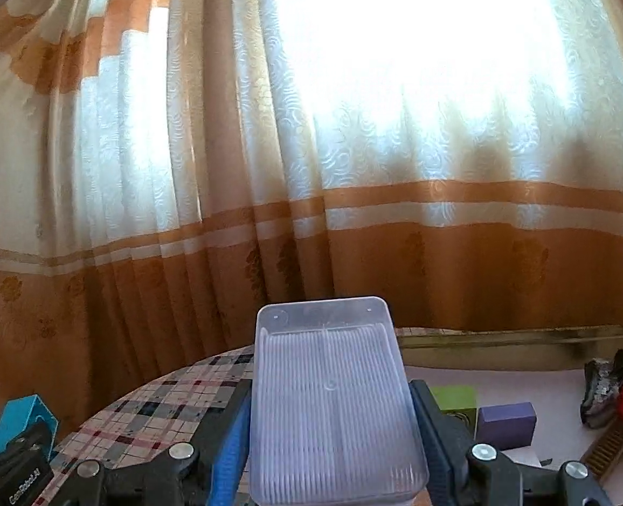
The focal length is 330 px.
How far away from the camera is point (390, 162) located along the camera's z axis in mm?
530

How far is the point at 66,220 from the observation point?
958mm

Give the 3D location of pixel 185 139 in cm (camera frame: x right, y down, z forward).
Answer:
(-27.6, -25.5, 66.3)

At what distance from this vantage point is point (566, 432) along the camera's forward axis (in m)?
0.163

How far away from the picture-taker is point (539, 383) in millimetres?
228

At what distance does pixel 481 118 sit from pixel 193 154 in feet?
1.858

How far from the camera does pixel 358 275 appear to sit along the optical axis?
1.731 feet

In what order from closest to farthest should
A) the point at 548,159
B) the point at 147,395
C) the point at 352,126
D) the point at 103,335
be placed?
the point at 147,395 < the point at 548,159 < the point at 352,126 < the point at 103,335

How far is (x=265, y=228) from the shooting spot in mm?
618

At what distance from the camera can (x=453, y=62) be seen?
0.413 m

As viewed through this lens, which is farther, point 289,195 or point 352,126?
point 289,195

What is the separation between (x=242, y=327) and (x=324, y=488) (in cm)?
59.9

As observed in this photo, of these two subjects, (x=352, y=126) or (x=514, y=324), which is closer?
(x=514, y=324)

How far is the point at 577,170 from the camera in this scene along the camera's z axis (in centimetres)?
38.3

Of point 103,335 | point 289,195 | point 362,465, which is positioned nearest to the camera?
point 362,465

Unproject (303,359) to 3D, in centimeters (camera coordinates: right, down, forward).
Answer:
(-0.3, 3.3, 10.1)

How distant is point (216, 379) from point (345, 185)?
333mm

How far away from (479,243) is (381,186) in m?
0.180

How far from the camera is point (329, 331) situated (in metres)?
0.108

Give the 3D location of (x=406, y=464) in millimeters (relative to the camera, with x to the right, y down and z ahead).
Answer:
(26, 58, 75)

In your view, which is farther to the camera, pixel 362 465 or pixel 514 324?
pixel 514 324

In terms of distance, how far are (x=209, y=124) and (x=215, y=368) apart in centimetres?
44.7

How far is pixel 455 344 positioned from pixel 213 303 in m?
0.568
